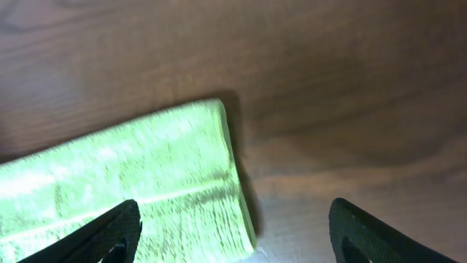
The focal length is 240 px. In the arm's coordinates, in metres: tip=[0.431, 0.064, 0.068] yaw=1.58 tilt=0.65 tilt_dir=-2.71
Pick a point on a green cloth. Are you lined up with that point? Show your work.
Green cloth: pixel (156, 161)
Where the gripper would land if lowered vertically: (263, 196)
Error right in the picture ≈ -0.077 m
Error up in the picture ≈ 0.024 m
Picture right, in the arm's axes = (cos(yaw), sin(yaw)) = (cos(1.58), sin(1.58)) = (-0.009, 1.000)
Picture up, in the arm's axes = (-sin(yaw), cos(yaw)) = (-1.000, -0.009)
Move = error right · picture right + error up · picture up = -0.077 · (-0.009, 1.000) + 0.024 · (-1.000, -0.009) = (-0.023, -0.077) m
Goal = tip + move = (0.431, 0.064) + (-0.023, -0.077) = (0.408, -0.013) m
Distance to move = √((-0.023)² + (-0.077)²) = 0.080 m
Lined up (within 0.02 m)? 0.080 ≥ 0.02, so no
